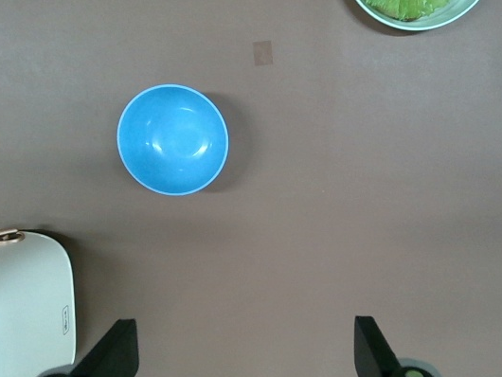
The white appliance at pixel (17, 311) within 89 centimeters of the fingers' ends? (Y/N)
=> Y
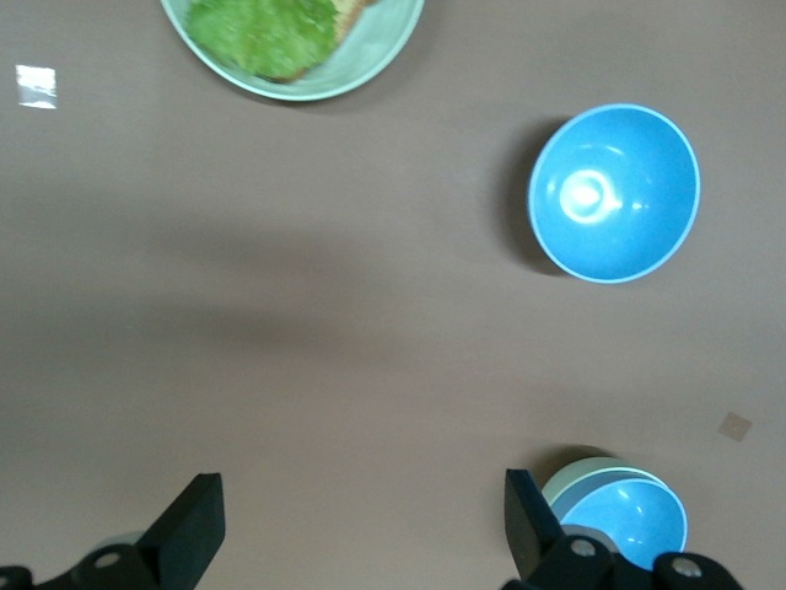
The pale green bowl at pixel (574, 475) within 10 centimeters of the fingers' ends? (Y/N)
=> N
